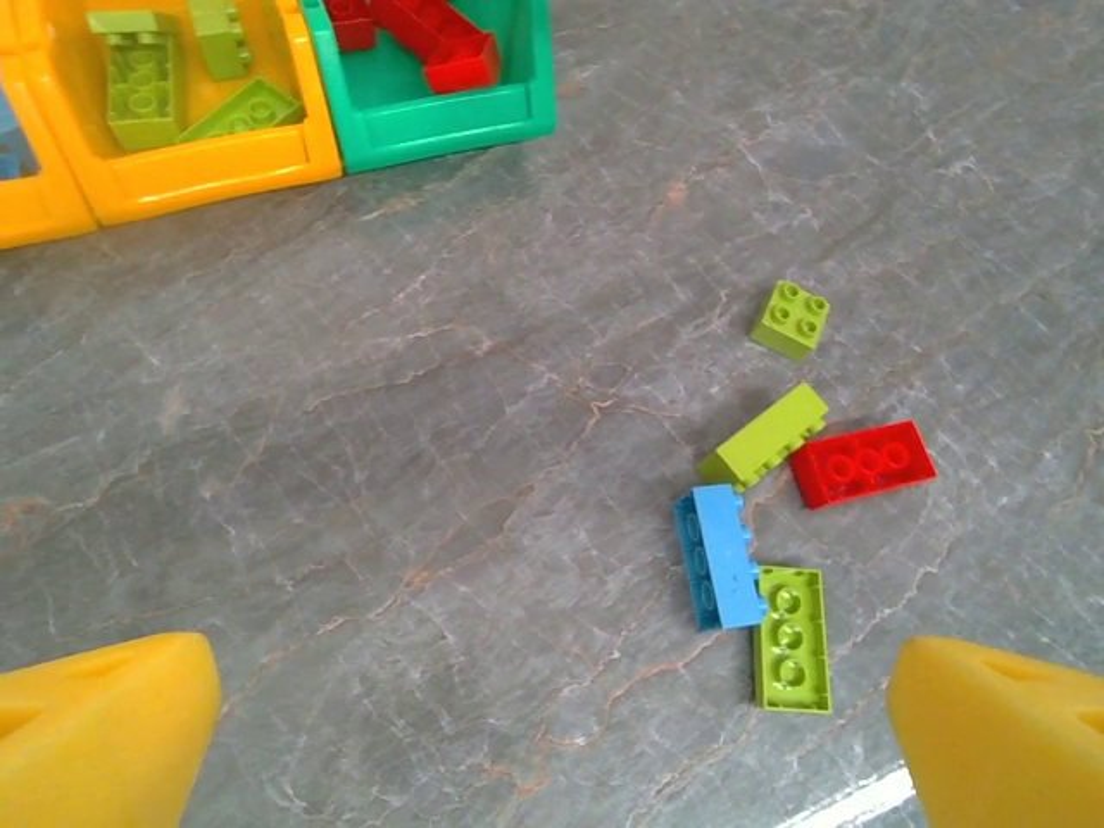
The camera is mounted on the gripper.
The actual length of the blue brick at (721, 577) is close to 6.3 cm.
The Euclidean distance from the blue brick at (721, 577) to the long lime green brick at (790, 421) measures 8.7 cm.
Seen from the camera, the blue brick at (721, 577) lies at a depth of 30.0 cm.
